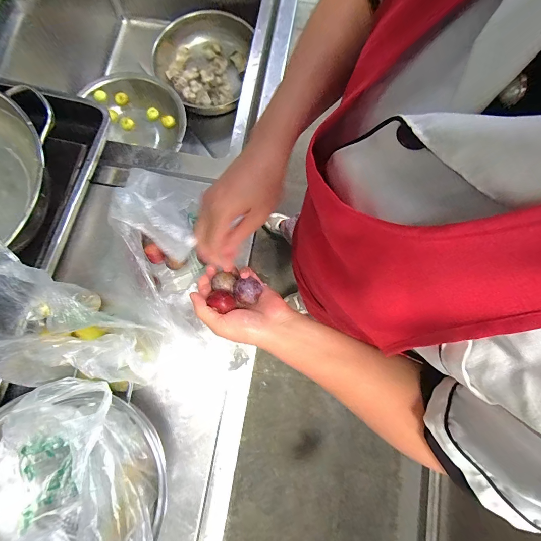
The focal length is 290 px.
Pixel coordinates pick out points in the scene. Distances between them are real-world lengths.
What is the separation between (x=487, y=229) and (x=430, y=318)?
0.064m

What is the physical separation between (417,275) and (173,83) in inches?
37.91

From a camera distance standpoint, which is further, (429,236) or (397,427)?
(397,427)

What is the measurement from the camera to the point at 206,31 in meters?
0.882

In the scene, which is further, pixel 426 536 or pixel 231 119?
pixel 426 536

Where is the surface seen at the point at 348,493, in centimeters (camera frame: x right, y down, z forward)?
(32.2, 92.0, 119.6)

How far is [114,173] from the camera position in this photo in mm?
543

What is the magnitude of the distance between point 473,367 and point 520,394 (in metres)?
0.024

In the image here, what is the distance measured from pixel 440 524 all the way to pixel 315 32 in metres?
1.524

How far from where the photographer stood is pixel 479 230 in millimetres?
130

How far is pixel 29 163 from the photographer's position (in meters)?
0.488

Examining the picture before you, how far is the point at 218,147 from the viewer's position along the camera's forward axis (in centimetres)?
87.2

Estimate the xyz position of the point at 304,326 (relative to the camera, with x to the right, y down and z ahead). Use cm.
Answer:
(3.8, 6.4, 33.1)

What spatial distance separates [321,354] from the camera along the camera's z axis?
31.4cm

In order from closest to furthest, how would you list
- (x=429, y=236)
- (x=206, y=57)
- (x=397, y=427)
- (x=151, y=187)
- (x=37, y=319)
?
(x=429, y=236) → (x=397, y=427) → (x=151, y=187) → (x=37, y=319) → (x=206, y=57)

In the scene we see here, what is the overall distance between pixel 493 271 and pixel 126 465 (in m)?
0.434

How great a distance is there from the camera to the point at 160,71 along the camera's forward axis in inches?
34.46

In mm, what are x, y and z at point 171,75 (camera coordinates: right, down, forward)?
(-299, -590, 876)

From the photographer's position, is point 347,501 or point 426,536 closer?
point 426,536

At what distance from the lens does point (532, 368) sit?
146 mm

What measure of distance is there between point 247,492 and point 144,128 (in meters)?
1.365

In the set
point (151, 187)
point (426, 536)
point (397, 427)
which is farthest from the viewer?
point (426, 536)

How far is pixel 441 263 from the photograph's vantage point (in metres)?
0.153
